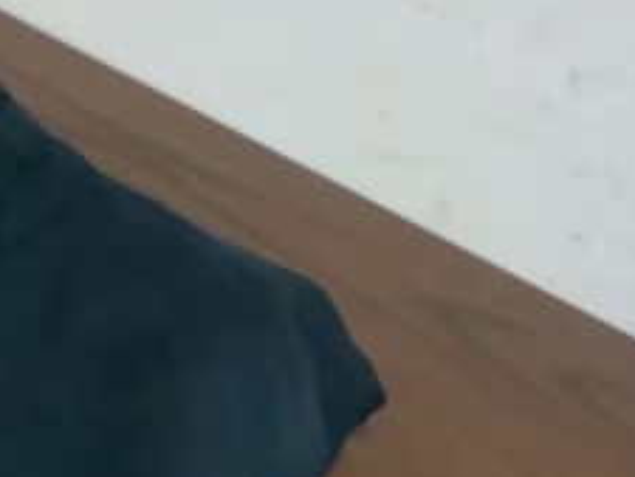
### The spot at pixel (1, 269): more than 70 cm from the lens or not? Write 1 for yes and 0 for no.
0

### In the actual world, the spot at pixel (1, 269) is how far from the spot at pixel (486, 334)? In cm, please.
27.7 cm

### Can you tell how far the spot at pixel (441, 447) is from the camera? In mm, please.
423 mm

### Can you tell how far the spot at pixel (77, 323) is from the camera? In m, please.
0.369 m

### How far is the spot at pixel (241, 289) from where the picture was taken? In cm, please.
40.8 cm

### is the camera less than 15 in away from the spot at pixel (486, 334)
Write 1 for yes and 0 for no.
0

